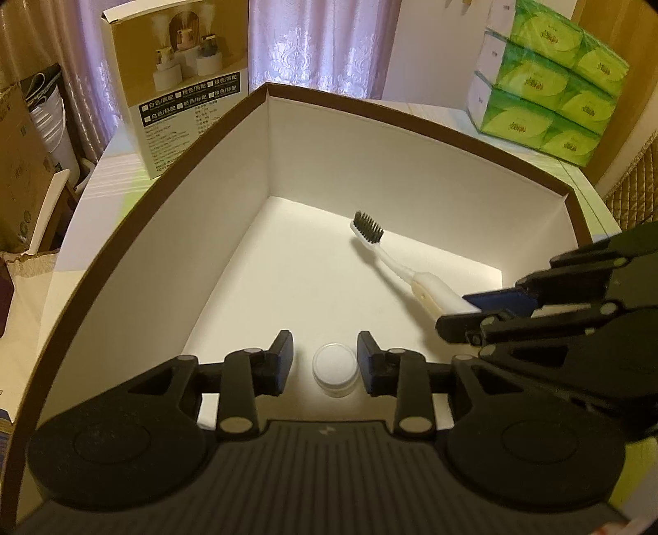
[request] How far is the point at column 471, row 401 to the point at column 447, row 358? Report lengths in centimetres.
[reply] Approximately 16.6 centimetres.
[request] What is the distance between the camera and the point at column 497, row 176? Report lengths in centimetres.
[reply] Approximately 19.5 centimetres.
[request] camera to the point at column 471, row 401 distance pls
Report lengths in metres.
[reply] Approximately 0.064 metres.
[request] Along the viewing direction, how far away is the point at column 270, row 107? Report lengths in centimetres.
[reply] Approximately 20.7 centimetres.
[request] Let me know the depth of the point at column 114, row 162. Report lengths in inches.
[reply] Approximately 11.8 inches.
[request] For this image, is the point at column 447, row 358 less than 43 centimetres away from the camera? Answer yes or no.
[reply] Yes.
